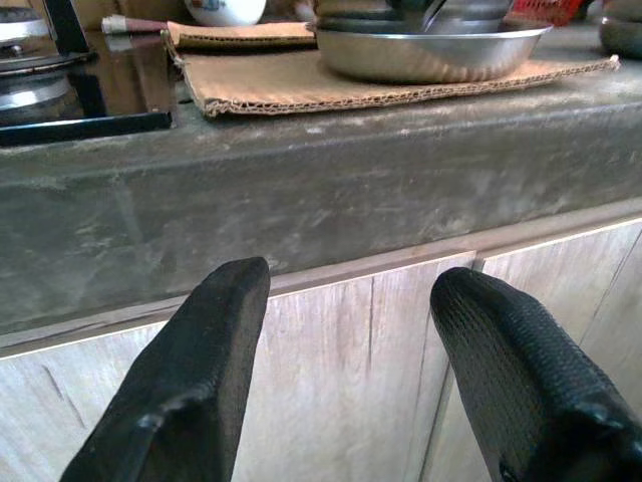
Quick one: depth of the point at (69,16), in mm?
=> 330 mm
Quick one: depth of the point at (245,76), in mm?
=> 286 mm
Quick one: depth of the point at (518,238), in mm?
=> 290 mm
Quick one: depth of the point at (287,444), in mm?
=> 342 mm
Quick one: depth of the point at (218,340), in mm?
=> 65 mm
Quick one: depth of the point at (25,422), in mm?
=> 239 mm
